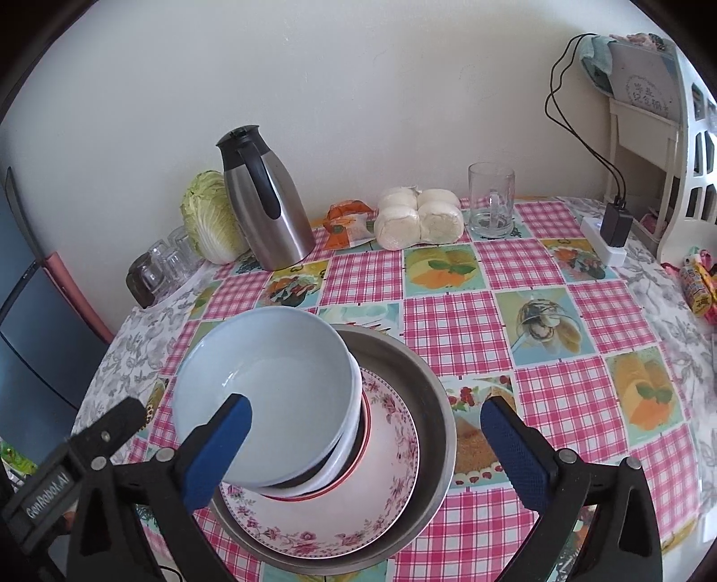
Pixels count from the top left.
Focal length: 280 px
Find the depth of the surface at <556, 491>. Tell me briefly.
Maybe 0.048 m.
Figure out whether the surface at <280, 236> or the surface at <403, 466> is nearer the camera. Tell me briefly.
Going with the surface at <403, 466>.
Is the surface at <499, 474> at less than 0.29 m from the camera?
yes
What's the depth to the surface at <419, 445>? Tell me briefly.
About 0.200 m.
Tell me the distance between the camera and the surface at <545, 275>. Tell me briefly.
0.339 m.
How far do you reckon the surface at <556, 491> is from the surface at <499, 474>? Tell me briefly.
About 0.191 m, straight-line.
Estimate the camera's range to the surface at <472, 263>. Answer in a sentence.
It's 0.389 m away.
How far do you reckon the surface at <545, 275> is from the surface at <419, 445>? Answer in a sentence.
I'd say 0.309 m.
